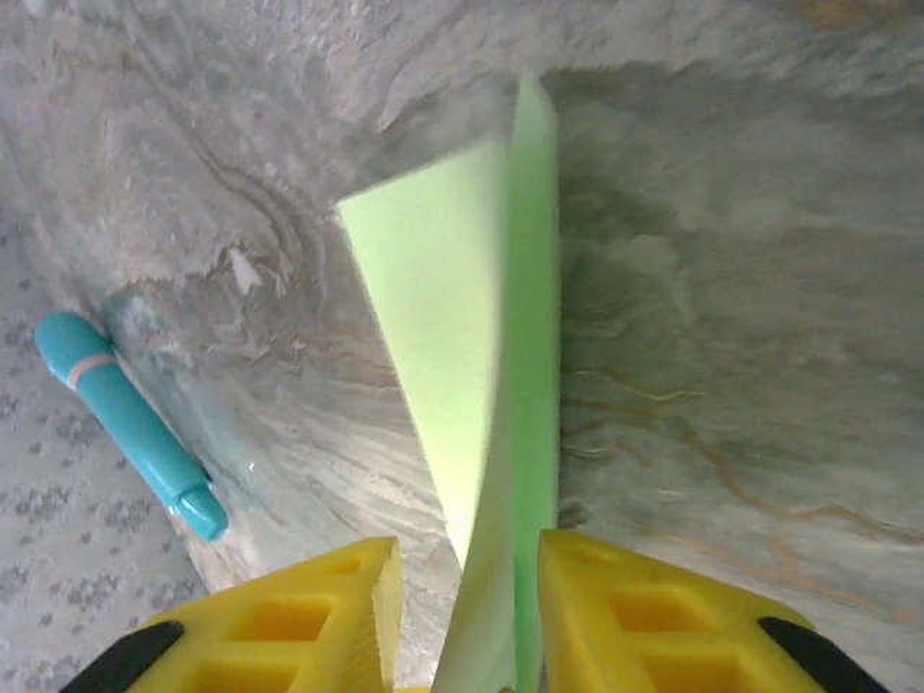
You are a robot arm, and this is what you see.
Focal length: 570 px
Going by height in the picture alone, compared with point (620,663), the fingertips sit higher.
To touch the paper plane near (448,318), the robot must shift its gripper 0.005m left, 0.021m up and 0.055m forward.
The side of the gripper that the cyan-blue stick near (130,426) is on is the left.
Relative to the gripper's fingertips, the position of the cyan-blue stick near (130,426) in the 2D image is higher.
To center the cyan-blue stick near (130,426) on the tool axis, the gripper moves 0.244m left and 0.155m down.
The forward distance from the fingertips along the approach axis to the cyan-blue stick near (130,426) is 0.277m.
